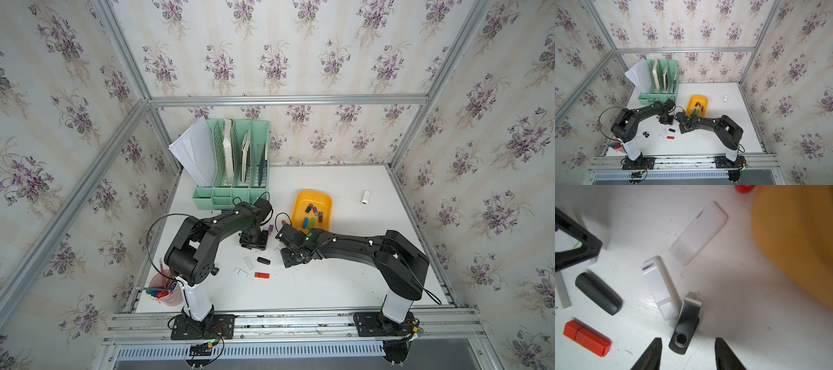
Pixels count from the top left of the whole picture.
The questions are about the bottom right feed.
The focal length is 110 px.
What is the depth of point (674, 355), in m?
0.120
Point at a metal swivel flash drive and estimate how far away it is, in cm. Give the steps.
Pixel: (686, 321)
Opposite edges: (677, 353), (697, 293)
Size in pixels = √((697 - 677)² + (353 - 293)²) = 63 px
Real size ≈ 5.9 cm
Depth = focal length × real size / size in pixels = 110 × 5.9 / 63 = 10.3 cm
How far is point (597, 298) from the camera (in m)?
0.111
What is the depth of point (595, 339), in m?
0.122
